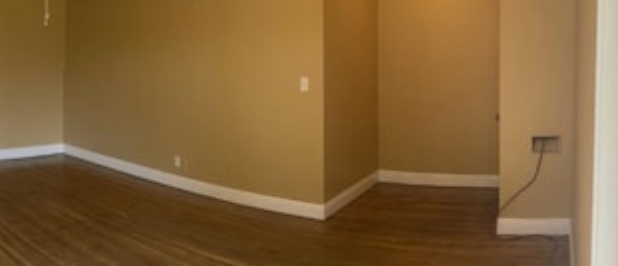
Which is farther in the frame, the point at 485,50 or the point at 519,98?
the point at 485,50

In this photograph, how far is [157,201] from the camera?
6101mm

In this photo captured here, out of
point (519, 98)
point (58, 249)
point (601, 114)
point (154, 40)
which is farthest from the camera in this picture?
point (154, 40)

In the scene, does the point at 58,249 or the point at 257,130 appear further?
the point at 257,130

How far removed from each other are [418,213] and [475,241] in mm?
939

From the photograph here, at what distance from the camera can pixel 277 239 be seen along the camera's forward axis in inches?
196

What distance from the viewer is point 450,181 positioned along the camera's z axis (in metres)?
7.37

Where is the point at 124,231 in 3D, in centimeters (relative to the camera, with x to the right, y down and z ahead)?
(-130, 70, 501)

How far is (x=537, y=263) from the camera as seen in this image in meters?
4.57

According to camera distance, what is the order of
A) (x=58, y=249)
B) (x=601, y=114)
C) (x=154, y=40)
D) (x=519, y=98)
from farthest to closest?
1. (x=154, y=40)
2. (x=519, y=98)
3. (x=58, y=249)
4. (x=601, y=114)

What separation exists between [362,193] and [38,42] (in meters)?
4.26

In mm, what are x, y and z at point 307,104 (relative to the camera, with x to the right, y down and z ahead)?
(-27, -220, 5675)

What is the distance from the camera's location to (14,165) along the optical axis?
299 inches

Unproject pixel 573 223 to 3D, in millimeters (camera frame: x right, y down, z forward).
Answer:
(1508, 529, 4569)

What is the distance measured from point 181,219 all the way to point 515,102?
98.2 inches

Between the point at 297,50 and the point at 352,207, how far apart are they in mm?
1425

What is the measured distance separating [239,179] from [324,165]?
0.85 metres

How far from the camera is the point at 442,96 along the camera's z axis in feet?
24.1

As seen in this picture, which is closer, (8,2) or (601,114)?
(601,114)

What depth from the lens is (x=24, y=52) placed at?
8.15 m

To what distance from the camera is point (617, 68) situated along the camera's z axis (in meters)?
2.03

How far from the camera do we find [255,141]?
6038 millimetres

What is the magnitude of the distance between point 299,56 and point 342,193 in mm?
1277
